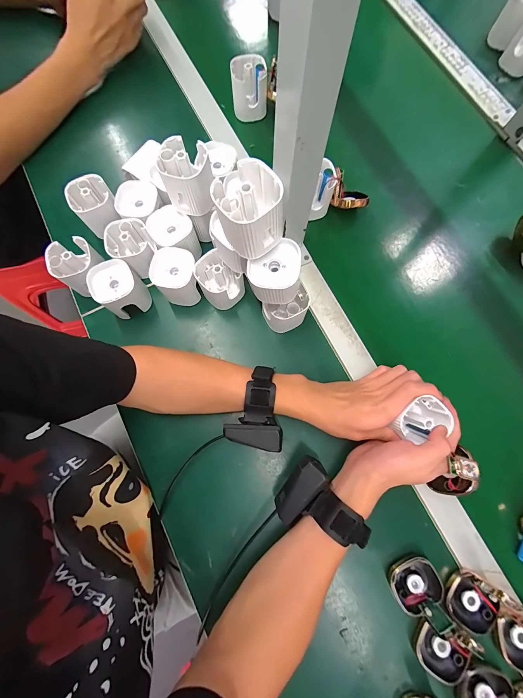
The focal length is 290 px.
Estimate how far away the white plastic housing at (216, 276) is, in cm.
39.1
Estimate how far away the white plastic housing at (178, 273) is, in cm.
39.0
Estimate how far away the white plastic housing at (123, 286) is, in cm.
39.3
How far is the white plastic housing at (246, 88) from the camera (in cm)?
46.3
